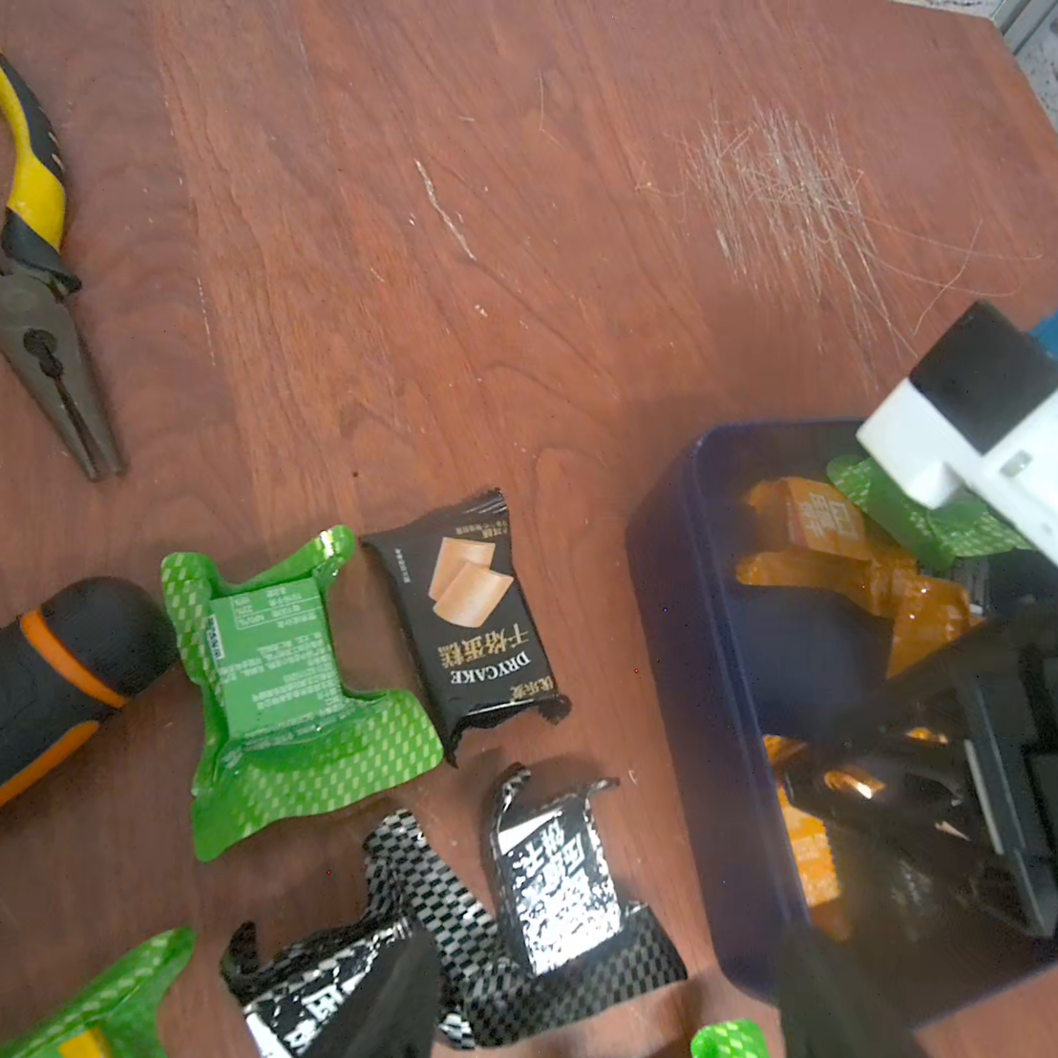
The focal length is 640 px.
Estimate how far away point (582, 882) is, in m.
0.200
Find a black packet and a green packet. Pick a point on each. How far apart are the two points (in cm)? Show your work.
Black packet: pixel (484, 662), depth ≈ 21.5 cm
Green packet: pixel (312, 746), depth ≈ 19.1 cm
Difference in the image plane ≈ 5.0 cm
Depth difference = 21.5 - 19.1 = 2.4 cm
Total distance = √(difference in the image plane² + depth difference²) = √(5.0² + 2.4²) = 5.5 cm
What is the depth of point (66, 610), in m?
0.169
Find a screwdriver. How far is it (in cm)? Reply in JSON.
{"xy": [0, 713], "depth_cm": 15.7}
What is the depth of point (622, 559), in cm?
26.3
